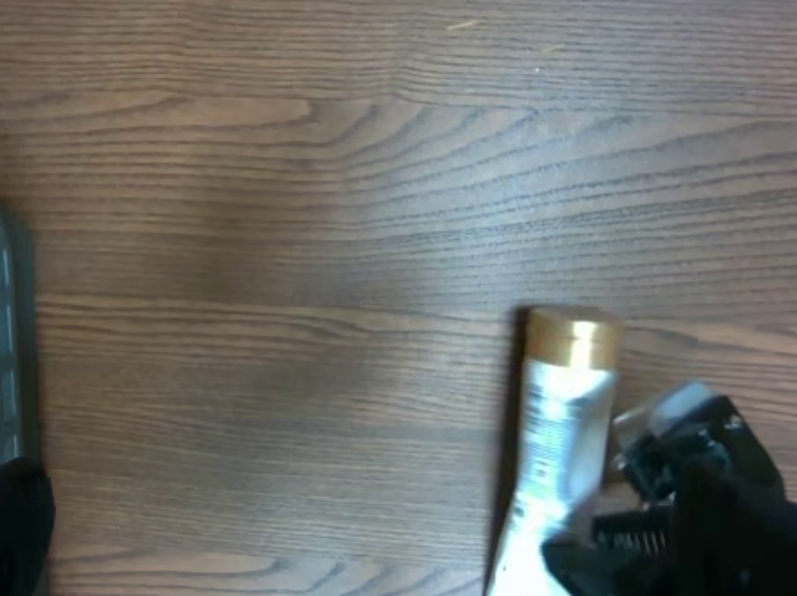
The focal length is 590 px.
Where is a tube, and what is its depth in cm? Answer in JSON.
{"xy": [573, 333], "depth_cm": 31.0}
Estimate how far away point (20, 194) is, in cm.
36.6
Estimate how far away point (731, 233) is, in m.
0.349
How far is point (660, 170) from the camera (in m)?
0.348
